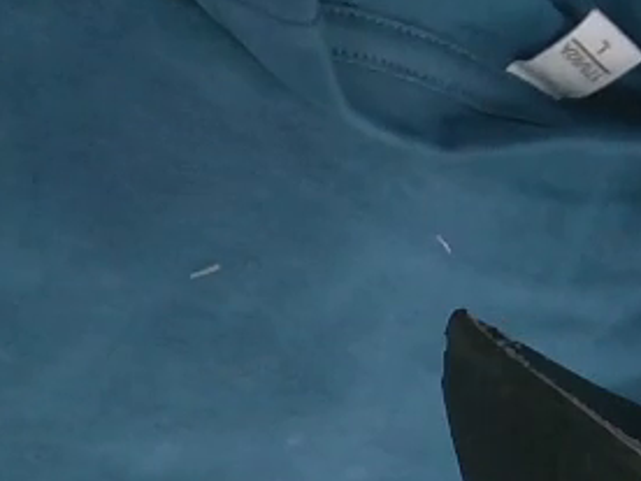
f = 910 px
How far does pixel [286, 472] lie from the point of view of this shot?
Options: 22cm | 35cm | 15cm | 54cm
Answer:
22cm
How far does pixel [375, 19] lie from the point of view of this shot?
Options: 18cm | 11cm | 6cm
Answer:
18cm
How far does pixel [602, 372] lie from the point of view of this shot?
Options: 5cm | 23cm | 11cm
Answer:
23cm
